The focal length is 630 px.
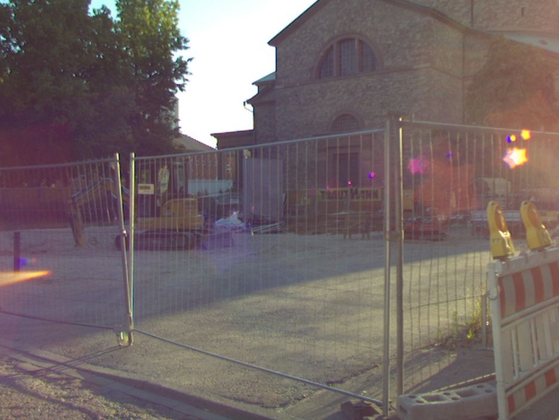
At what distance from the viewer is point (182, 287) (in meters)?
9.96

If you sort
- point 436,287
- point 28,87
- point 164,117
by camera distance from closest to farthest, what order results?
point 436,287 < point 28,87 < point 164,117

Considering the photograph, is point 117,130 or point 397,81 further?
point 397,81

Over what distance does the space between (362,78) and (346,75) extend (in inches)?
85.8

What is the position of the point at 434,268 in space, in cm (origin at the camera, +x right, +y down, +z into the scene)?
(308, 113, 1270)

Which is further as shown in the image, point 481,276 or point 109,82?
point 109,82

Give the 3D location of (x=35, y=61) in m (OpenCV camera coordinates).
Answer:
(-14.23, -8.38, 36.23)

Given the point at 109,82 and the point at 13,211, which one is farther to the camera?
the point at 109,82

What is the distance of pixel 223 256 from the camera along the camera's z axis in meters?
16.5

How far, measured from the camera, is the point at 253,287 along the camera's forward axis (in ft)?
32.1

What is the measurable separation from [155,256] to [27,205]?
24.1 metres

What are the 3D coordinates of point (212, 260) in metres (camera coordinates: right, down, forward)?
(-1.63, 1.18, 15.32)

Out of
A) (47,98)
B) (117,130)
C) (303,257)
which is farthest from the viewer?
(117,130)

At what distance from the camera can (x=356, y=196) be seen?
148ft

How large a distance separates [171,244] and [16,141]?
28.2 m

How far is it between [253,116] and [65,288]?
61.2 meters

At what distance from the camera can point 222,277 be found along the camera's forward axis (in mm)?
11149

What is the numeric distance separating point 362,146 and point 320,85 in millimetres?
7145

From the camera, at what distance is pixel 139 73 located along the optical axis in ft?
192

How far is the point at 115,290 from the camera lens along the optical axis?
980cm

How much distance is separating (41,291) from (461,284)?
22.1 ft

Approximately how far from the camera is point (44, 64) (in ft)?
124

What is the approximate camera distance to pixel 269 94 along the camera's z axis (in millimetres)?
68980
